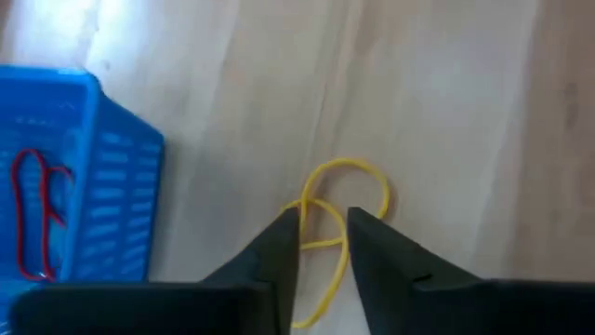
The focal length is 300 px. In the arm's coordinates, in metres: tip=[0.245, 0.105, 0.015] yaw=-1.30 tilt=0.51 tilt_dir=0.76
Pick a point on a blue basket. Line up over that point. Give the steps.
Blue basket: pixel (62, 120)
Spot straight below the gripper: (337, 218)
Offset right in the picture: about -0.141 m
Offset up in the picture: about 0.050 m
Picture right, in the arm's axes = (cos(yaw), sin(yaw)) = (cos(-1.30), sin(-1.30)) = (0.267, -0.964)
Picture up, in the arm's axes = (-sin(yaw), cos(yaw)) = (0.964, 0.267)
Move = offset right * picture right + offset up * picture up = -0.141 * (0.267, -0.964) + 0.050 * (0.964, 0.267) = (0.011, 0.149) m
New position = tip + move = (0.245, 0.105) + (0.011, 0.149) = (0.256, 0.254) m
Length of the move = sqrt(0.011^2 + 0.149^2) = 0.149 m
Lined up to begin with (within 0.02 m)? 0.149 >= 0.02, so no
